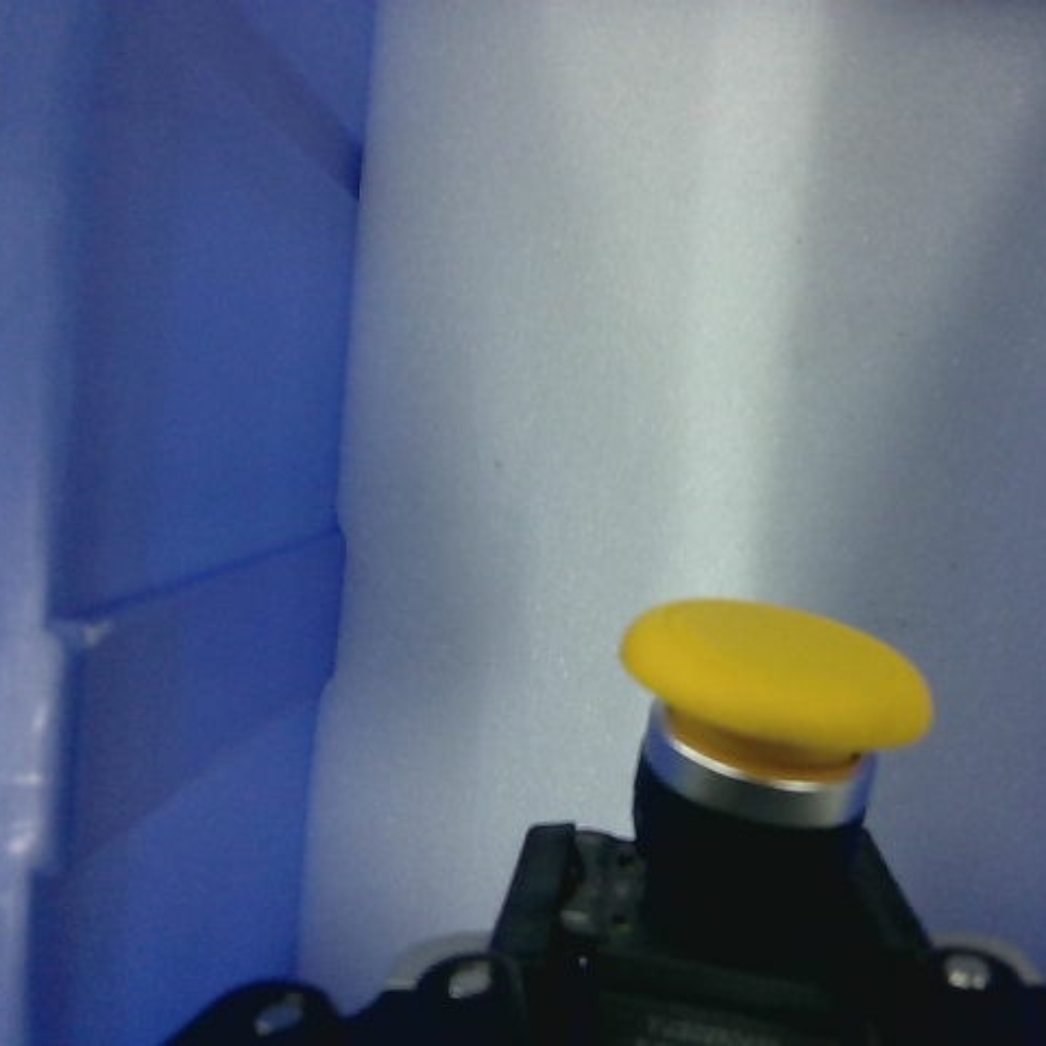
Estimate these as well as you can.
What would a ruler say the yellow-capped button is, lengthwise? Tell me briefly.
In the real world, the longest dimension of the yellow-capped button is about 44 millimetres.
